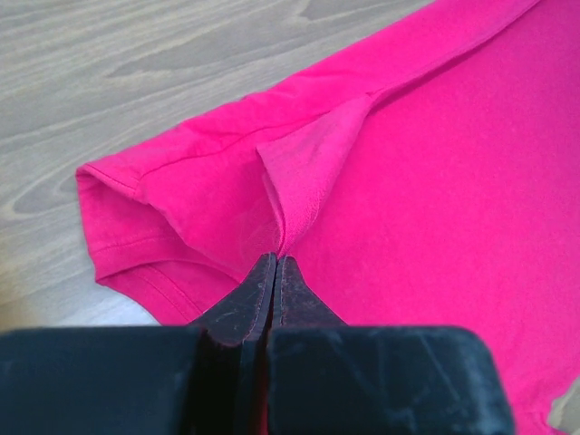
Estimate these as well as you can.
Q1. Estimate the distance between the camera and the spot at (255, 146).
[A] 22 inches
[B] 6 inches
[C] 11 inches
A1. C

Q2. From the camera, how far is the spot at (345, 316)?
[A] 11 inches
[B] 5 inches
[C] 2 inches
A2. A

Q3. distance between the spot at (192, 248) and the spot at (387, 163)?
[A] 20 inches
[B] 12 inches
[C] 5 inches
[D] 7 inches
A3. D

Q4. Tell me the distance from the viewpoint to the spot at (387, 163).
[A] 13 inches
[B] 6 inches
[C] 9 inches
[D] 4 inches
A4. A

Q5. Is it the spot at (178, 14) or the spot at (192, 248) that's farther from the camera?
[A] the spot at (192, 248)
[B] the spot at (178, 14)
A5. B

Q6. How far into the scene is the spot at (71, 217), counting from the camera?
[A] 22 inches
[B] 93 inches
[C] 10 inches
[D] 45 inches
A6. C

